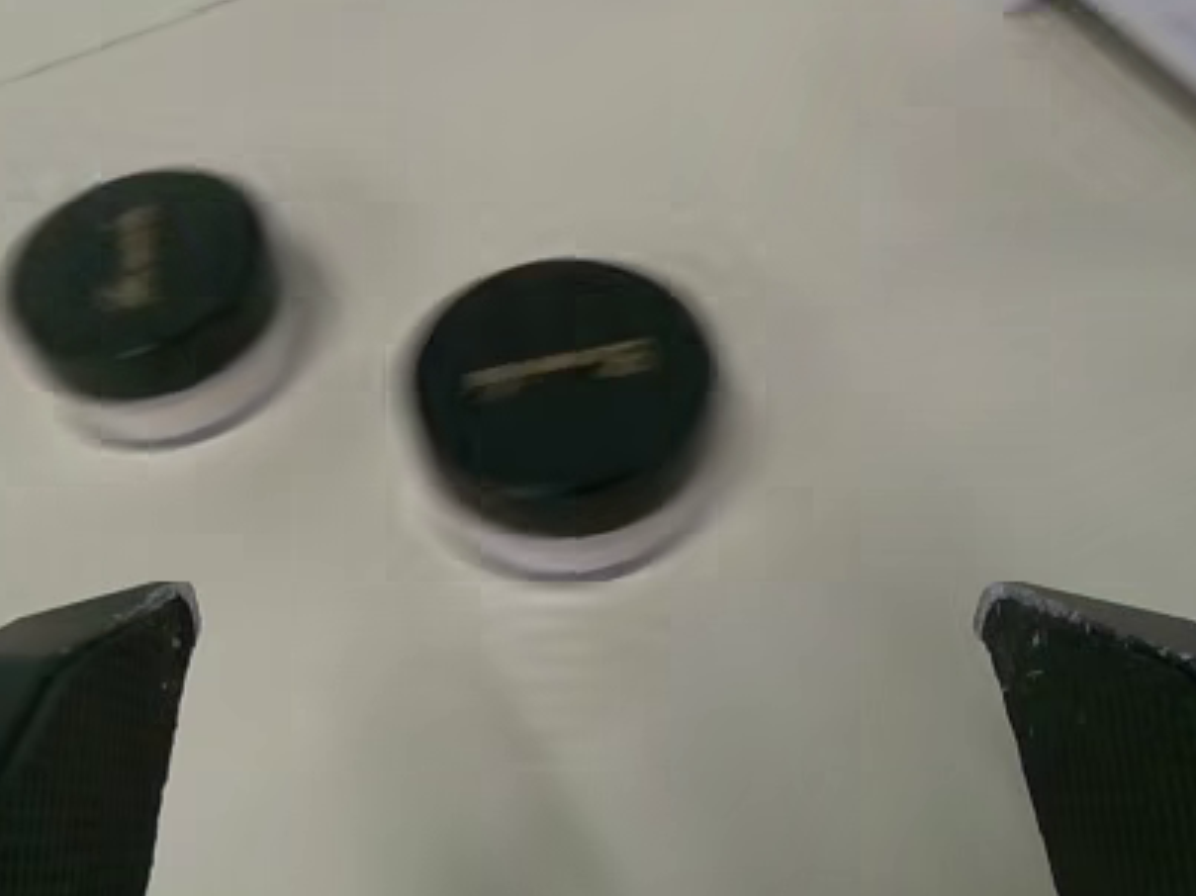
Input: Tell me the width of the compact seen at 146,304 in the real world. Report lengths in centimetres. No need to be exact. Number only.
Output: 5
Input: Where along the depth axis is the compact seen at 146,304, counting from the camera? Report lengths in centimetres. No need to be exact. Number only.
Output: 22
